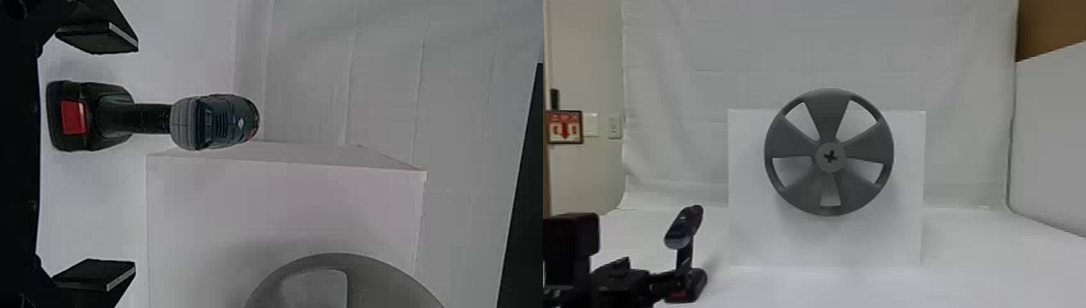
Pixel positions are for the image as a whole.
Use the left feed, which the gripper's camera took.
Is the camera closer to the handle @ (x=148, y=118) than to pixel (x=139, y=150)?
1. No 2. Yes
2
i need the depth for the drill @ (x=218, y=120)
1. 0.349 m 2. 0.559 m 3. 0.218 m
3
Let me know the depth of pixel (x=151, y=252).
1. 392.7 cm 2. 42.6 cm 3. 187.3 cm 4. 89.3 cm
2
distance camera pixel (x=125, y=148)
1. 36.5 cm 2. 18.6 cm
1
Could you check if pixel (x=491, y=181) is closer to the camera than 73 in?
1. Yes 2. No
1
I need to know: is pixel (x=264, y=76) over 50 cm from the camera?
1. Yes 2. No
1
